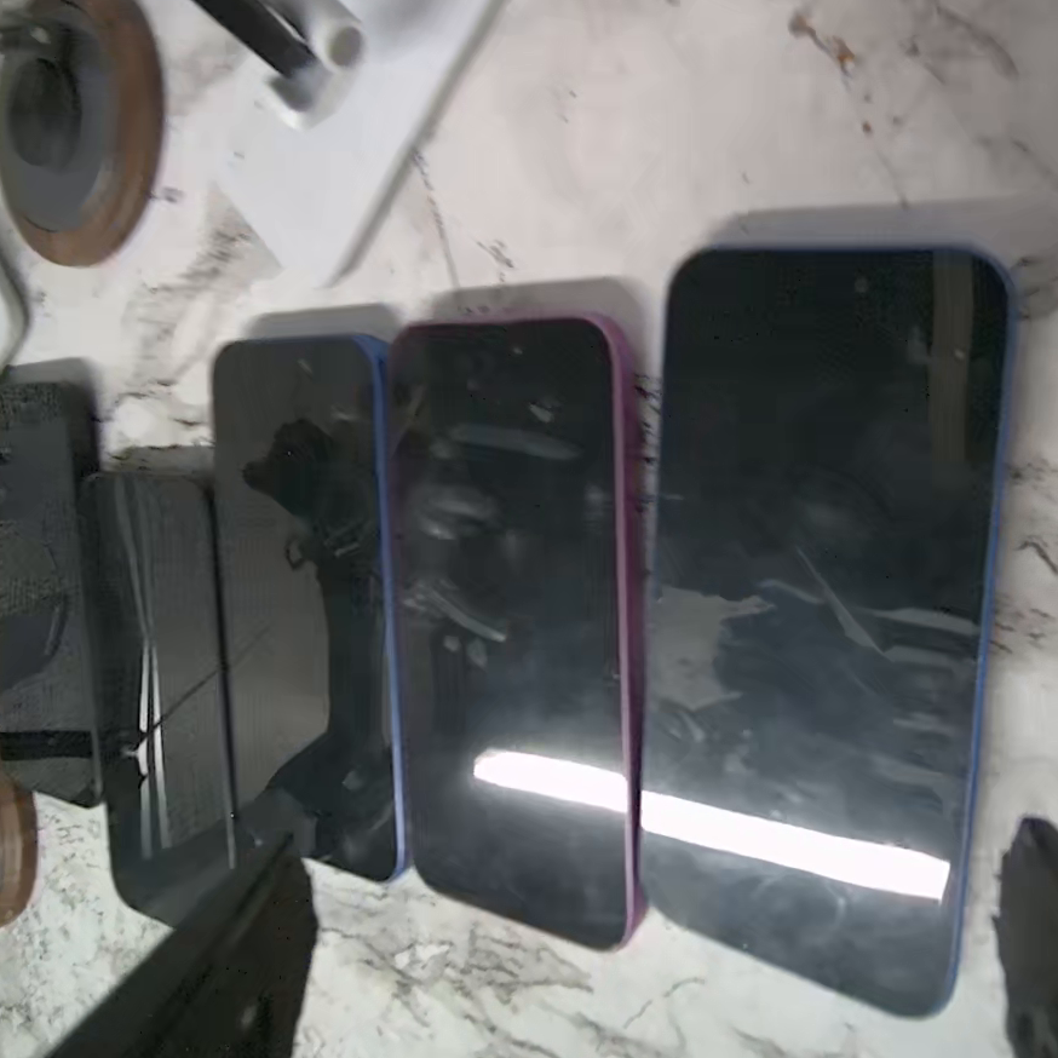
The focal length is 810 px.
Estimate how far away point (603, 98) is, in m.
0.20
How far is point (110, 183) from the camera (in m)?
0.27
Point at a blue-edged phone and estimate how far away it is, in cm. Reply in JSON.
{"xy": [293, 394], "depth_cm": 23.3}
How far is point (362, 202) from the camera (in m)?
0.22
